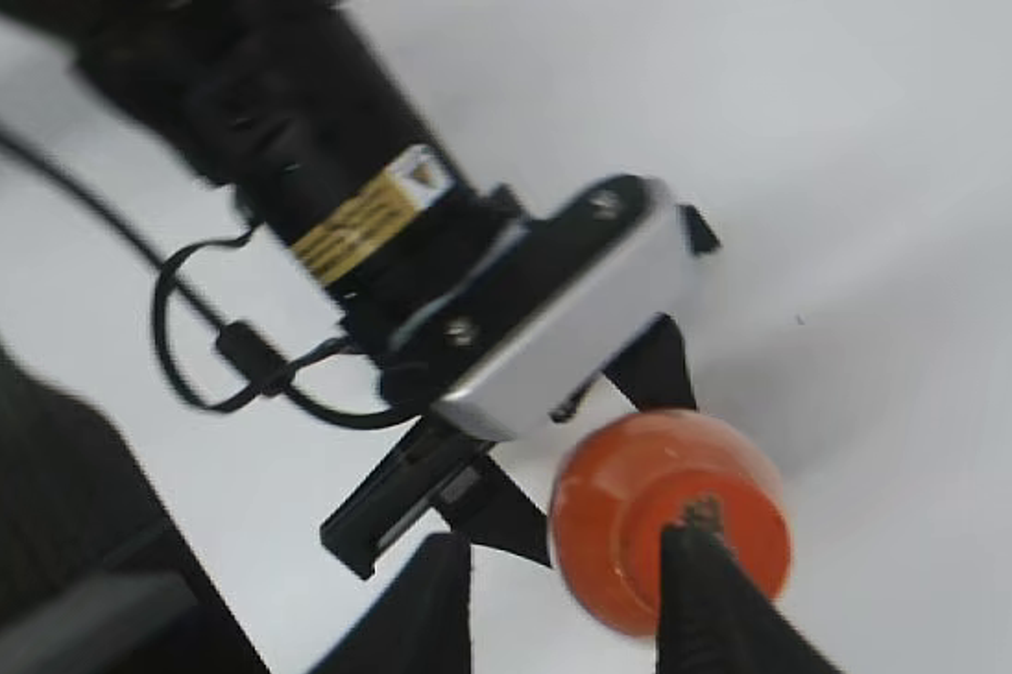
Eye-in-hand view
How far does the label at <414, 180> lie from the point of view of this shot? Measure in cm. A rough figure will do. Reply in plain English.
The label at <414, 180> is at a depth of 26 centimetres.
